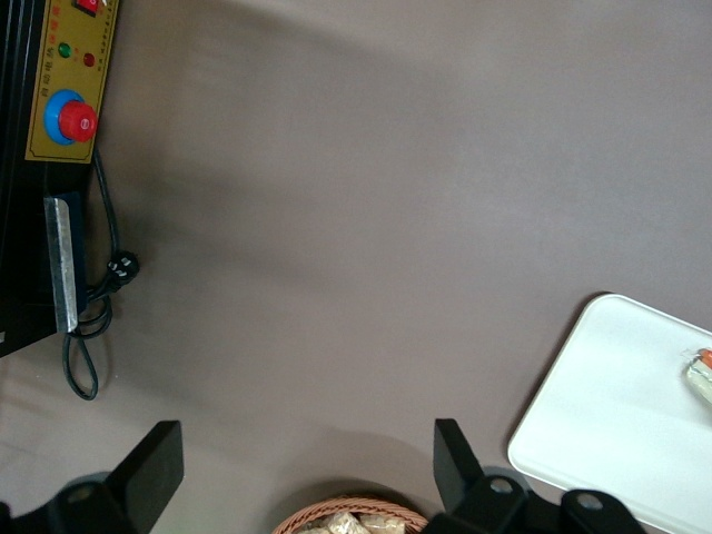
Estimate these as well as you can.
What's the distance to the spot at pixel x=382, y=254 from the camera position in cm? -> roughly 50.2 cm
What is the distance between the camera and the spot at pixel x=639, y=73 in cm? -> roughly 45.0 cm
Distance from the spot at pixel x=119, y=89 to the spot at pixel x=382, y=254 in cm? -> roughly 34.5 cm
